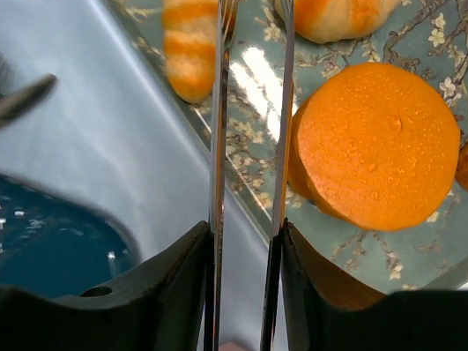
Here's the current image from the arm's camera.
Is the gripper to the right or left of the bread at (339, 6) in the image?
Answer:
left
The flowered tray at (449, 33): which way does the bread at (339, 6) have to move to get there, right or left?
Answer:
right
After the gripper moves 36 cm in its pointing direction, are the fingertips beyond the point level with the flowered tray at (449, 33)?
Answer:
yes
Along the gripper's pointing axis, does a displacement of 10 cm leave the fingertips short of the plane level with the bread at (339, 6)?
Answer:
yes
